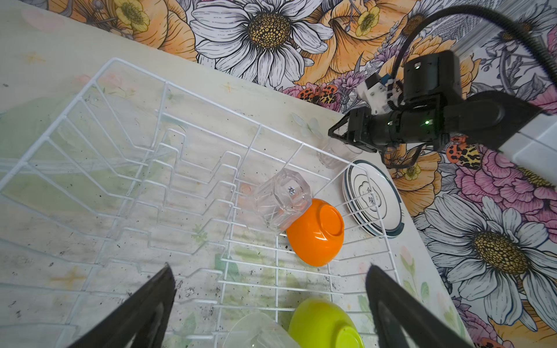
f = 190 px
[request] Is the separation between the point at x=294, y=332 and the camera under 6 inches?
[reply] No
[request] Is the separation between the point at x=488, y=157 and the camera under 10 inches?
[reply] No
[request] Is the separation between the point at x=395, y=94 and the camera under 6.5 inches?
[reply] No
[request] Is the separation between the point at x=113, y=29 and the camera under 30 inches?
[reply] Yes
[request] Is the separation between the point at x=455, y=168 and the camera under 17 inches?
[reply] No
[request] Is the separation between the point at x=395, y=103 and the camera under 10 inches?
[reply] No
